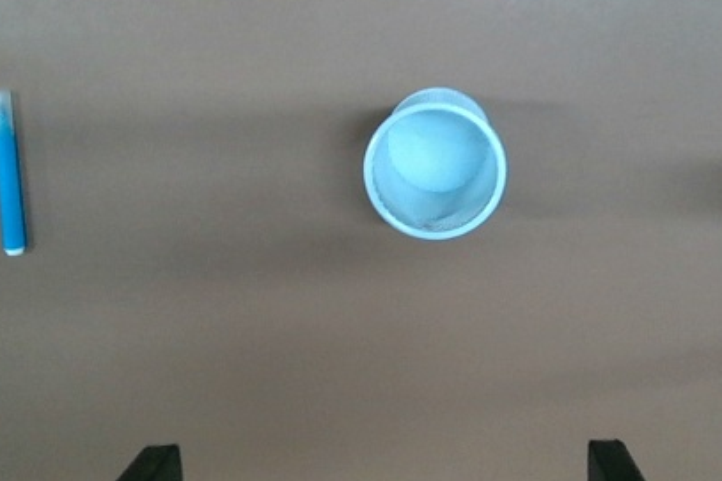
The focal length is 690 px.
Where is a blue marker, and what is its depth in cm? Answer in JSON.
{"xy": [7, 169], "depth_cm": 53.7}
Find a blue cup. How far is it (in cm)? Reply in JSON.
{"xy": [433, 157], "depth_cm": 52.3}
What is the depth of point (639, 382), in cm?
57.6
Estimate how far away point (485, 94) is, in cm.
51.8
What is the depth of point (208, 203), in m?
0.547
